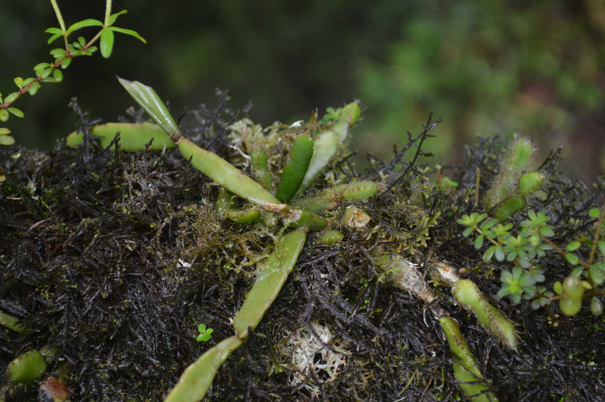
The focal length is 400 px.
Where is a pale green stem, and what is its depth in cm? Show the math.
Location: (269, 281)
Opposite edges: (237, 335), (300, 229)
Apparent size = √((300 − 237)² + (335 − 229)²) = 123 px
Physical size ≈ 5.0 cm
Depth = focal length × physical size ÷ apparent size = 400 × 5.0 ÷ 123 = 16.3 cm
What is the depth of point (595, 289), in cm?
15.7
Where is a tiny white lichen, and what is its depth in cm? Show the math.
Location: (314, 355)
Opposite edges: (313, 321), (316, 394)
Apparent size = √((316 − 313)² + (394 − 321)²) = 73 px
Physical size ≈ 3.1 cm
Depth = focal length × physical size ÷ apparent size = 400 × 3.1 ÷ 73 = 17.0 cm
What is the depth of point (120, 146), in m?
0.203
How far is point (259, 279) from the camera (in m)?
0.165
